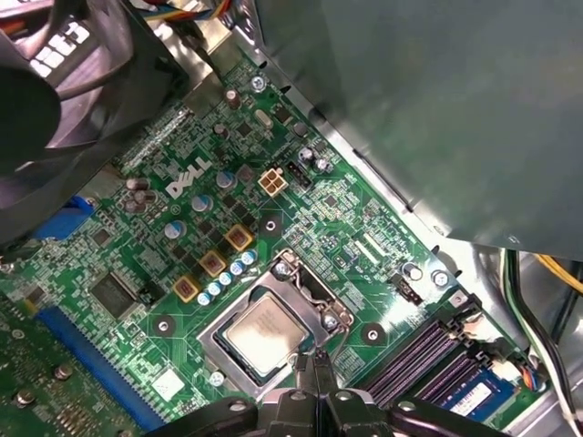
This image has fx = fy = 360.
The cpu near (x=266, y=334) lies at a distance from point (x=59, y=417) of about 3.6 inches.
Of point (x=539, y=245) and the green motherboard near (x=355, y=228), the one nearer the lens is point (x=539, y=245).
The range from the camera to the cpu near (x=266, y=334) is 7.0 inches.
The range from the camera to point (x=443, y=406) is 6.6 inches.
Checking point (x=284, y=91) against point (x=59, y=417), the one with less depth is point (x=59, y=417).
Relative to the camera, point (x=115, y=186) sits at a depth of 6.9 inches.
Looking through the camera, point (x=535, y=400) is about 7.1 inches away.
